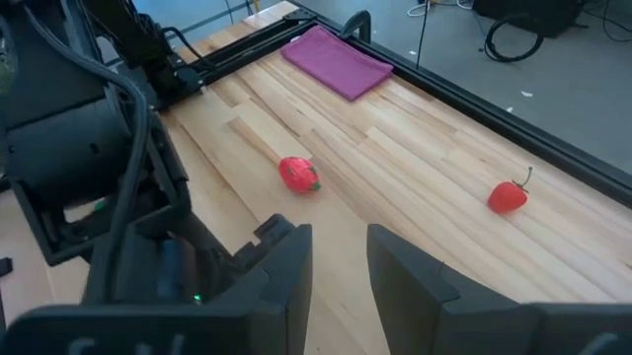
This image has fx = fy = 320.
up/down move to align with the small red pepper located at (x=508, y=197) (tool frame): 11.6 cm down
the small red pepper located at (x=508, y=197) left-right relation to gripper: right
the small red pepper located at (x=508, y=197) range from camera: 42.3 cm
